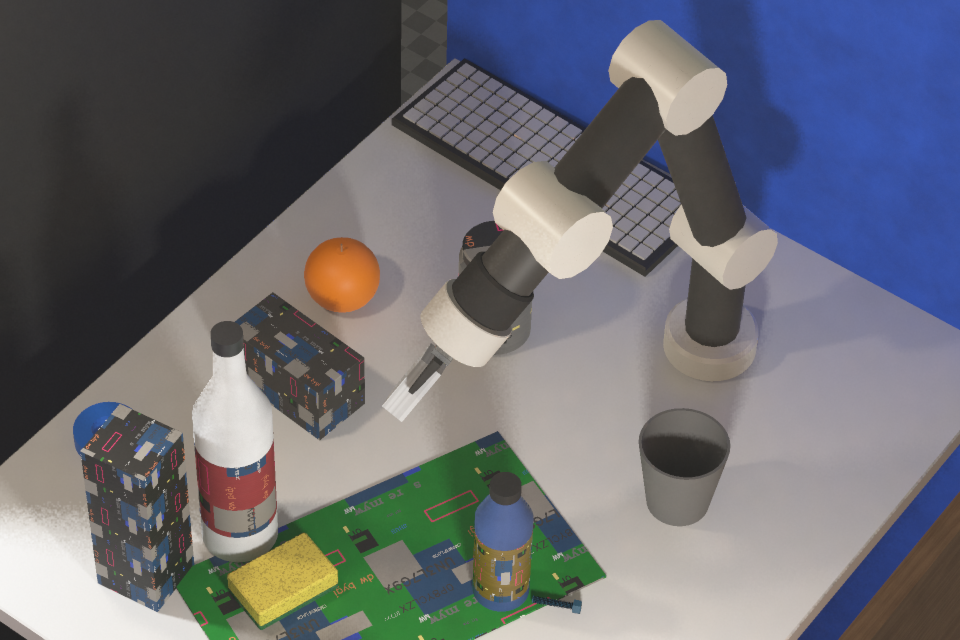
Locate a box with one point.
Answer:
(301,366)

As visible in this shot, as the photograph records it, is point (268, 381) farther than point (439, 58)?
No

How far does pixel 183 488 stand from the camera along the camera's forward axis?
275.3cm

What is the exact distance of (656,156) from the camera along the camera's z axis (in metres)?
3.221

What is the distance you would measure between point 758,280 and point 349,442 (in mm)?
492

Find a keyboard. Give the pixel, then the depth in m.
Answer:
(524, 134), 3.237 m

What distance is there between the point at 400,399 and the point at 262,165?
660 mm

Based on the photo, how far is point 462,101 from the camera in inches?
128.89

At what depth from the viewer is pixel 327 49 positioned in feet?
10.762

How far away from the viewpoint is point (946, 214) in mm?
2983

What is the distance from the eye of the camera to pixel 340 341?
2952 mm

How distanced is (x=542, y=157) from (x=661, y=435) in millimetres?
451

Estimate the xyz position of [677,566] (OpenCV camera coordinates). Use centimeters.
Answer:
(19.6, 24.4, 286.7)

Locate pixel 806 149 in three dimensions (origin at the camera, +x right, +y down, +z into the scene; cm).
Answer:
(34.5, -18.0, 305.7)

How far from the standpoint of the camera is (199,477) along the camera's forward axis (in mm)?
2786

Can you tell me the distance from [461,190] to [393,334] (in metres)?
0.224

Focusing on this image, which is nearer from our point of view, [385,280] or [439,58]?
[385,280]

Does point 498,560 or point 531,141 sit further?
point 531,141

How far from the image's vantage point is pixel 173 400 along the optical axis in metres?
2.993
